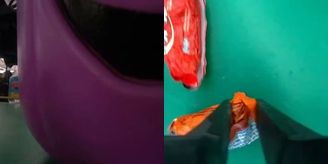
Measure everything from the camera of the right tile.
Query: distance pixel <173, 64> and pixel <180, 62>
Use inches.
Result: ~0.2in.
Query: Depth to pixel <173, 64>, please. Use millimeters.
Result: ~98mm.
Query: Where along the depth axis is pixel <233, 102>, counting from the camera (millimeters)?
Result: ~101mm.
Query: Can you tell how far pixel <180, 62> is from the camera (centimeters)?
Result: ~9.7cm.
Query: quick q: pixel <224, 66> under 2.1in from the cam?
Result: No.
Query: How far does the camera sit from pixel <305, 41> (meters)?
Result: ~0.115m.
